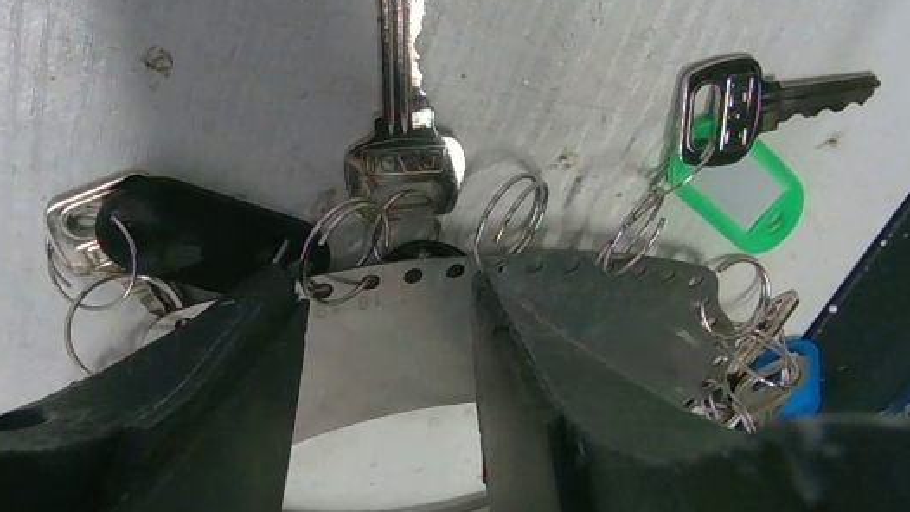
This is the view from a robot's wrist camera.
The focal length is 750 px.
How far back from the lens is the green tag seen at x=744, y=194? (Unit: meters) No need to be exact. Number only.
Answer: 0.19
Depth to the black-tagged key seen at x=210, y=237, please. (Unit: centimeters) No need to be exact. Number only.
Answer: 15
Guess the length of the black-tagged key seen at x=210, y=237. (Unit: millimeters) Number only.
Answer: 39
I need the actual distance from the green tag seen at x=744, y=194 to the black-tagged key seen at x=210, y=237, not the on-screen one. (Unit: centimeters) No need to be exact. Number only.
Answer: 13
